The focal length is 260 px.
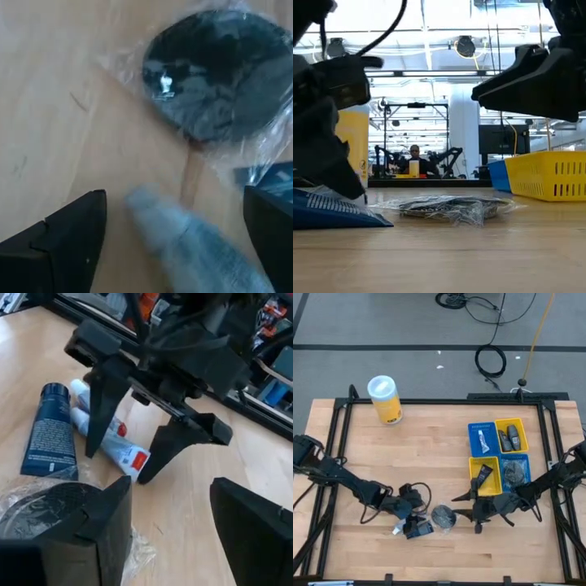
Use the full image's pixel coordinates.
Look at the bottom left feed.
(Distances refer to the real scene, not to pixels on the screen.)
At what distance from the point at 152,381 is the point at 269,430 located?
0.43m

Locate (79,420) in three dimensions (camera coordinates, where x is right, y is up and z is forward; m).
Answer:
(-0.067, 0.019, 0.268)

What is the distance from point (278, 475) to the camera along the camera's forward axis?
1.396ft

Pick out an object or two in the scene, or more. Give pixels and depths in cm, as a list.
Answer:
- dark blue tube (50, 431): 23.4 cm
- pouch (38, 513): 17.9 cm
- white tube (119, 448): 25.3 cm

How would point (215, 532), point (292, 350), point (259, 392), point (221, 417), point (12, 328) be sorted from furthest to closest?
point (259, 392) > point (292, 350) > point (221, 417) > point (12, 328) > point (215, 532)

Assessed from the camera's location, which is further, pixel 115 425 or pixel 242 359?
pixel 115 425

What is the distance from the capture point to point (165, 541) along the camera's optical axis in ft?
0.72

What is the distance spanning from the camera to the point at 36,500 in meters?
0.18

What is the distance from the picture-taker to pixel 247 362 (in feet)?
0.73

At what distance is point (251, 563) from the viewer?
74 millimetres

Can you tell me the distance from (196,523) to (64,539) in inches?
8.46

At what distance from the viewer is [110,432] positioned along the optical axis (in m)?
0.26

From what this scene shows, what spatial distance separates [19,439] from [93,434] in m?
0.06

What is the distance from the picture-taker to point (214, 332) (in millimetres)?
201

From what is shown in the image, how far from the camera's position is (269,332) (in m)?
1.88

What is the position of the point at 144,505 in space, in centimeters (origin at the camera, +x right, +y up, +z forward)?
(-0.2, -6.0, 24.0)

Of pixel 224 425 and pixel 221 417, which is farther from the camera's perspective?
pixel 221 417

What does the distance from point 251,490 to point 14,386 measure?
314mm
